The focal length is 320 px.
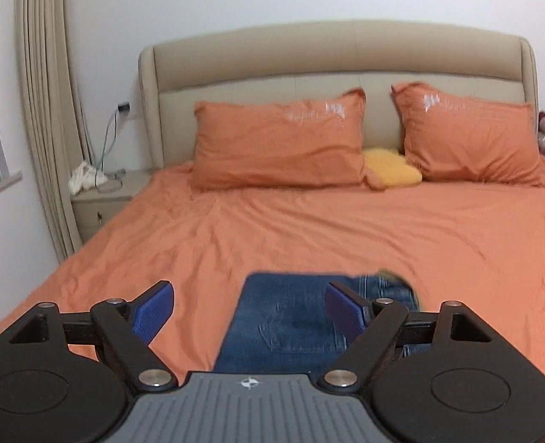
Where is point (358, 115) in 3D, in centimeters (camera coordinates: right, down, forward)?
(32.6, -39.3, 110.2)

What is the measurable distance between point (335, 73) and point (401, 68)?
0.970 ft

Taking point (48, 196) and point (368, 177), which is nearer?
point (368, 177)

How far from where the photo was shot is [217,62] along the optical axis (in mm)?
1216

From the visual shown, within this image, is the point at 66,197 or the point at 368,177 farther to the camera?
the point at 66,197

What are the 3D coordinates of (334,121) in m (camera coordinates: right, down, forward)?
(0.219, -0.347, 1.047)

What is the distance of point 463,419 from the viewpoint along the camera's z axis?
0.04m

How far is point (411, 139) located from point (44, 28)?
1.69m

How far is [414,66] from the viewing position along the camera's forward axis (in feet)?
3.71

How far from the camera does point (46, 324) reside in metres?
0.07

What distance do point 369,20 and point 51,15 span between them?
1480mm

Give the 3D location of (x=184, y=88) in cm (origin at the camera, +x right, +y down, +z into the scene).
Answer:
(-39.0, -59.7, 128.7)

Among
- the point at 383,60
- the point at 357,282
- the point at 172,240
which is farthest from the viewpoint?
the point at 383,60

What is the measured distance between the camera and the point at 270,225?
0.86m

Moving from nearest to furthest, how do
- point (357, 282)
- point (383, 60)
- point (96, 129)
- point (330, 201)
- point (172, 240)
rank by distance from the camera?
point (357, 282), point (172, 240), point (330, 201), point (383, 60), point (96, 129)

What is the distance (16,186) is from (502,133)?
208.5 cm

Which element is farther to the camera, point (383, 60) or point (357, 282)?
point (383, 60)

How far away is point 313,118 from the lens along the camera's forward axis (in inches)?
41.55

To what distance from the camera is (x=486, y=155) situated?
38.12 inches

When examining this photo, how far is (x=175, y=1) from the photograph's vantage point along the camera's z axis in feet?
3.81

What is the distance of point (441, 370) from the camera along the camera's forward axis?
0.06 metres

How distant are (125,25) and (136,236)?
114.1cm

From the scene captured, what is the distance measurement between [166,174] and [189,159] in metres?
0.13
